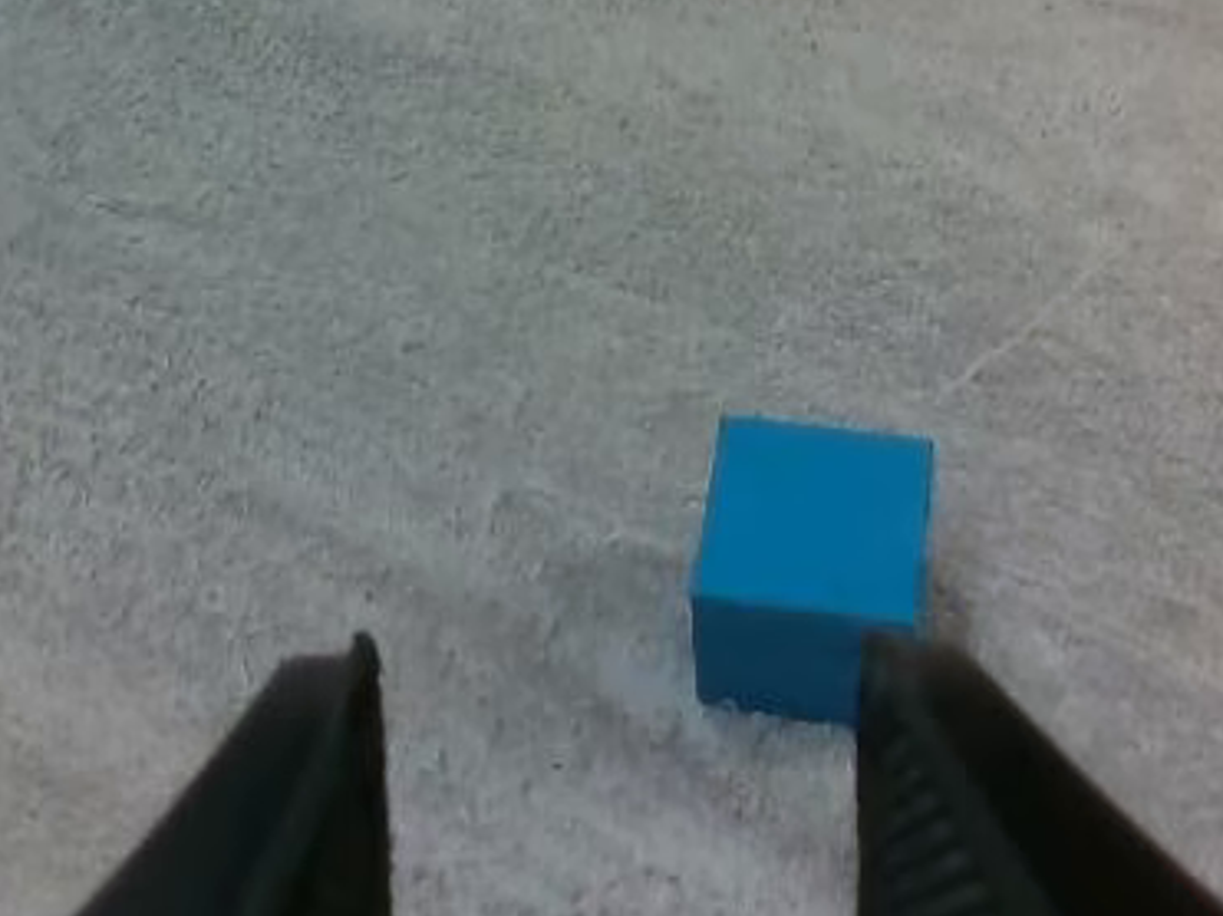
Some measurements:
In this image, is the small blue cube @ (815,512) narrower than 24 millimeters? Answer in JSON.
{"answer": false}
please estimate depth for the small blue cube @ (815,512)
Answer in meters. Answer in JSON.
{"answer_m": 0.364}
